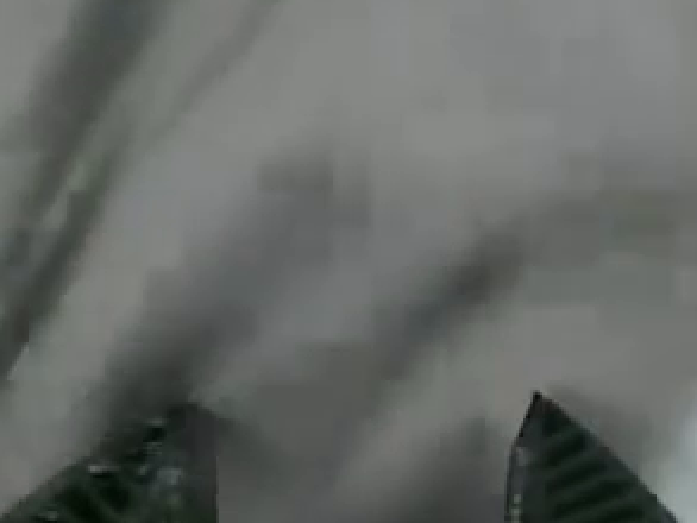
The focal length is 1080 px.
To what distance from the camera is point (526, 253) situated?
154 mm

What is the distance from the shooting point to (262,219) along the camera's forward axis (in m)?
0.146

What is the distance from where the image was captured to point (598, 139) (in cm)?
15.3

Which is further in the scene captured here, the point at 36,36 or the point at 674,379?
the point at 674,379

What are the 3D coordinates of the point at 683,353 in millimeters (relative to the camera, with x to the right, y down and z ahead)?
(50, 14, 164)

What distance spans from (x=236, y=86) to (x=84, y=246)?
0.030 m

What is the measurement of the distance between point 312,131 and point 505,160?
0.027m

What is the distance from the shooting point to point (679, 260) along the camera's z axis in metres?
0.159

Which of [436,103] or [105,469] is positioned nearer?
[105,469]

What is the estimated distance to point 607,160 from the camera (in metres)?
0.153

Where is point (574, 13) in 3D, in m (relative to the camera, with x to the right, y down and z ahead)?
(0.031, -0.034, 0.152)

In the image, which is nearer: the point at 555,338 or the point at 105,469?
the point at 105,469

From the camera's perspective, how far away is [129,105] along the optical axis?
143 mm

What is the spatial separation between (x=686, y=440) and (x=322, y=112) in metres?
0.080

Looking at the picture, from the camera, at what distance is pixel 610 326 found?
0.159 meters

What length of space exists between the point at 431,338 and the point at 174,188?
0.043 metres

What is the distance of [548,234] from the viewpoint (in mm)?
153
